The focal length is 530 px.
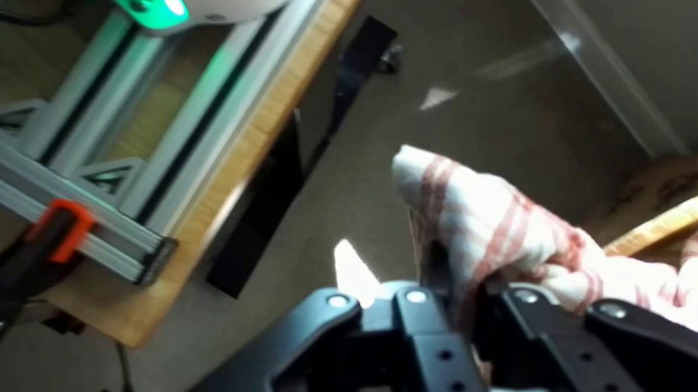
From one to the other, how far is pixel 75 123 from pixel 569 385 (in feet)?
1.22

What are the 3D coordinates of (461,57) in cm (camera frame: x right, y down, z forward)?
(25.3, -31.1, 120.6)

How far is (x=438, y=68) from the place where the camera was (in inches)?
47.14

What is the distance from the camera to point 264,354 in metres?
0.10

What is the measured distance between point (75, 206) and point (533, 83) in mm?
1084

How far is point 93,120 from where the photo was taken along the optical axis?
37.2cm

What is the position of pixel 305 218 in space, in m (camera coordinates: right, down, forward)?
(-0.093, 0.049, 1.132)

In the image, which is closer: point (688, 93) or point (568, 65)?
point (688, 93)

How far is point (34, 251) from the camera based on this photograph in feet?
1.10

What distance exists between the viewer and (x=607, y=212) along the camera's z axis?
42.04 inches

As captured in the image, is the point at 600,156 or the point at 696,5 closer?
the point at 696,5

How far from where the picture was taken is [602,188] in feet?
3.92

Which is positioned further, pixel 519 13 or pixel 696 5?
pixel 519 13

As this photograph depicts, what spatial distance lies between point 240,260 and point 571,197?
73.9 cm

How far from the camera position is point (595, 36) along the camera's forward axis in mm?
1161

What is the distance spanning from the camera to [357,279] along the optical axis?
3.683 ft

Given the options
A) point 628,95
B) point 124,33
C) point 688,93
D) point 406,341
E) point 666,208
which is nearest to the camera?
point 406,341

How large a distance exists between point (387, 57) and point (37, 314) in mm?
920

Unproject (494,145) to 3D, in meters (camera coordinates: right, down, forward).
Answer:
(0.326, -0.113, 1.186)

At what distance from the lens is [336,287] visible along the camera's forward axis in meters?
1.12

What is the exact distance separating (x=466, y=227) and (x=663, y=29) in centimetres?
109.1

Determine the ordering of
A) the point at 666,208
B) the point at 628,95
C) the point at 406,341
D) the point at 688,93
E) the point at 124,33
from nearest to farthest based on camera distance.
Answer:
the point at 406,341 → the point at 124,33 → the point at 666,208 → the point at 688,93 → the point at 628,95

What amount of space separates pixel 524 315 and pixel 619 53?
1.21 meters
